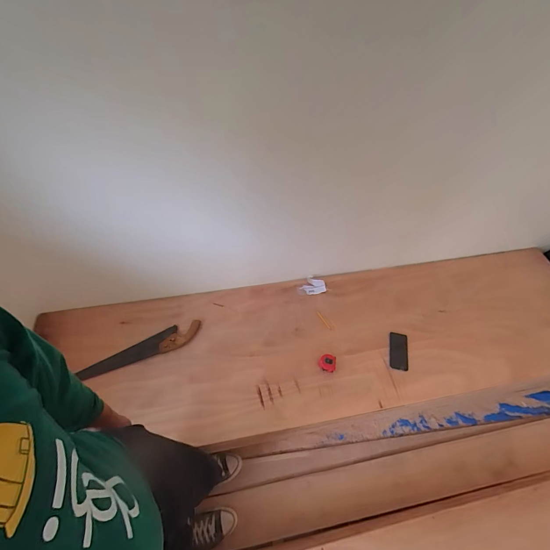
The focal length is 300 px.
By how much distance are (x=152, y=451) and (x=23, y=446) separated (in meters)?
0.495

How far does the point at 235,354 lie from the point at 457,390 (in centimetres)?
85.1

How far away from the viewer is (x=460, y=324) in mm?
1258

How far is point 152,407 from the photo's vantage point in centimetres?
105.4

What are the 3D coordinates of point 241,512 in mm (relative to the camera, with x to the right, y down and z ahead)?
(-127, 888, 1116)

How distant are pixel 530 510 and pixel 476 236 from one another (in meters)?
1.154

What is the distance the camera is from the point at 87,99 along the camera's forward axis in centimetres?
35.8

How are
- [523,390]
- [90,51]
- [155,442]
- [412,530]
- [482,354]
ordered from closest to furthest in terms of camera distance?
[90,51] < [155,442] < [412,530] < [482,354] < [523,390]

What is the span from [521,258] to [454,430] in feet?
2.807

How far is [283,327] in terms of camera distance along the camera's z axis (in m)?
1.232

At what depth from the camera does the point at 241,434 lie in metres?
1.028

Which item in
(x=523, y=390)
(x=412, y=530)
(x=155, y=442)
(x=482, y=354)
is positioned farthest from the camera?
(x=523, y=390)

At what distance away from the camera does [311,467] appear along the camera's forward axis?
3.960 feet

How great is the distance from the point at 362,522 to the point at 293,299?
2.839ft

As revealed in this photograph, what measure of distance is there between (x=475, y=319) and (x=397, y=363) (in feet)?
1.348

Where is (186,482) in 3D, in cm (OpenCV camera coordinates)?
(-19.4, 45.3, 65.2)

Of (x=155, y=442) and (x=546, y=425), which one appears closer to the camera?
(x=155, y=442)

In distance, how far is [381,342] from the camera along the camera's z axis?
47.69 inches

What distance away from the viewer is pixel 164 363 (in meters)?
1.135

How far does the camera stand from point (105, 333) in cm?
118.1

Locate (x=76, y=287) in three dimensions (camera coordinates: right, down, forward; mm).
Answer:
(-801, 50, 1202)

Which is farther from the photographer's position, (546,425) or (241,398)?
(546,425)
